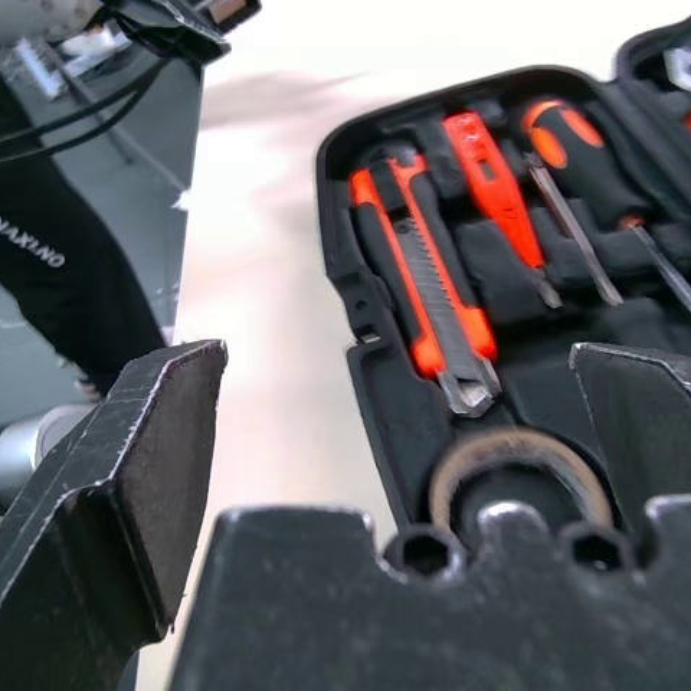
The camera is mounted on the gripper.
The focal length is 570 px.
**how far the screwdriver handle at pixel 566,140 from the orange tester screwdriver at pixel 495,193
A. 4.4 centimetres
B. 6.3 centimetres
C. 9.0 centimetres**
A

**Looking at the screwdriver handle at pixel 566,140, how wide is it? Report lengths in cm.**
2.4 centimetres

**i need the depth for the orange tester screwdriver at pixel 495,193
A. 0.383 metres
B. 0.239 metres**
B

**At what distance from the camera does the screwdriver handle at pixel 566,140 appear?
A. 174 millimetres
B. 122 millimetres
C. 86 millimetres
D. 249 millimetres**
D

